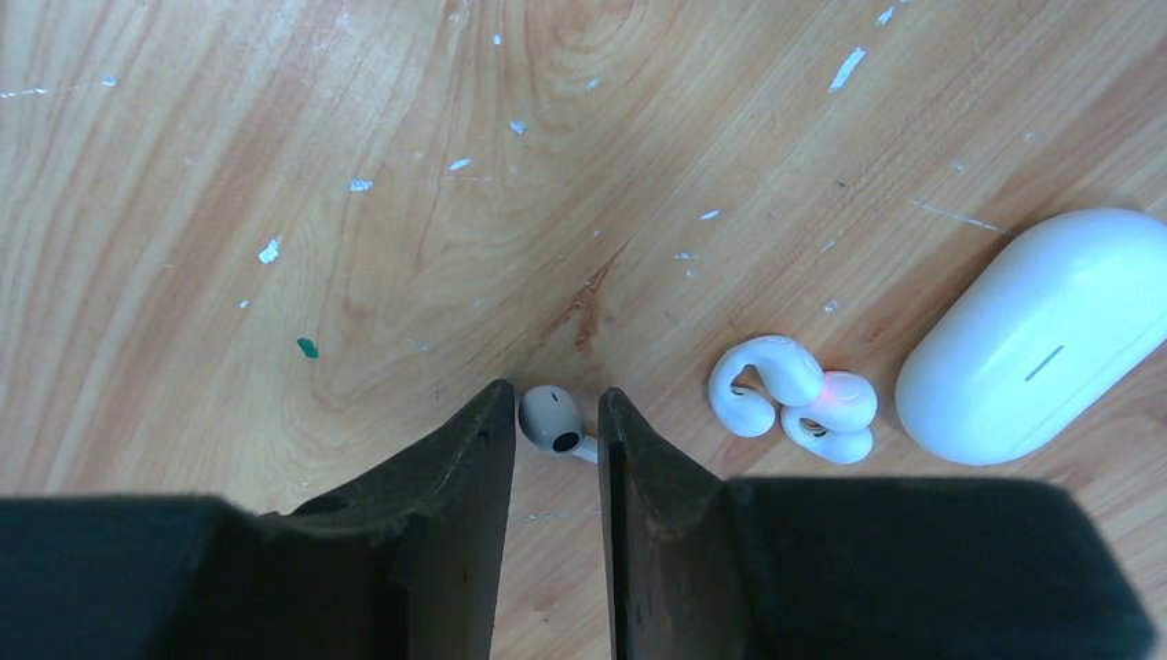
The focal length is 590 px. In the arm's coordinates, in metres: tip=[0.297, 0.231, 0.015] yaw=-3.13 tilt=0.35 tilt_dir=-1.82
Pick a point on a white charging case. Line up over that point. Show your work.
White charging case: pixel (1056, 322)
Where the gripper would land: (554, 397)
Offset right in the image ≈ 0.105 m
Offset up in the image ≈ 0.029 m
Image right, in the arm's axes = (cos(yaw), sin(yaw)) = (cos(-3.13), sin(-3.13)) = (-1.000, -0.012)
Image up, in the arm's axes = (-sin(yaw), cos(yaw)) = (0.012, -1.000)
Move = offset right · image right + offset up · image up = 0.105 · (-1.000, -0.012) + 0.029 · (0.012, -1.000) = (-0.105, -0.030) m
Goal = tip + move = (0.297, 0.231) + (-0.105, -0.030) = (0.192, 0.201) m
Length of the move = √((-0.105)² + (-0.030)²) = 0.109 m
Lined up to begin with (within 0.02 m)? 0.109 ≥ 0.02, so no
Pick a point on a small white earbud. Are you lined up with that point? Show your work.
Small white earbud: pixel (548, 411)
Where the gripper would land: (554, 397)
Offset right in the image ≈ -0.002 m
Offset up in the image ≈ 0.000 m
Image right, in the arm's axes = (cos(yaw), sin(yaw)) = (cos(-3.13), sin(-3.13)) = (-1.000, -0.012)
Image up, in the arm's axes = (-sin(yaw), cos(yaw)) = (0.012, -1.000)
Move = offset right · image right + offset up · image up = -0.002 · (-1.000, -0.012) + 0.000 · (0.012, -1.000) = (0.002, 0.000) m
Goal = tip + move = (0.297, 0.231) + (0.002, 0.000) = (0.299, 0.231) m
Length of the move = √(0.002² + 0.000²) = 0.002 m
Lined up (within 0.02 m)? 0.002 < 0.02, so yes
